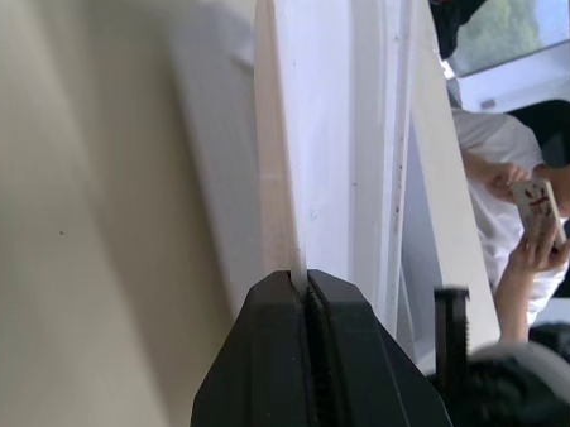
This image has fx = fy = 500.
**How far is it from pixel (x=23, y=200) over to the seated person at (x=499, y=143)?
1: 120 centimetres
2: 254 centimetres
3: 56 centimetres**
1

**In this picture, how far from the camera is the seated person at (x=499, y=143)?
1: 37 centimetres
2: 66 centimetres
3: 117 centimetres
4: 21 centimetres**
3

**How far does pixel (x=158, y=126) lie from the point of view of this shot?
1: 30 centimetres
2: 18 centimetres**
2

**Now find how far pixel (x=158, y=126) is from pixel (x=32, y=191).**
6 centimetres.

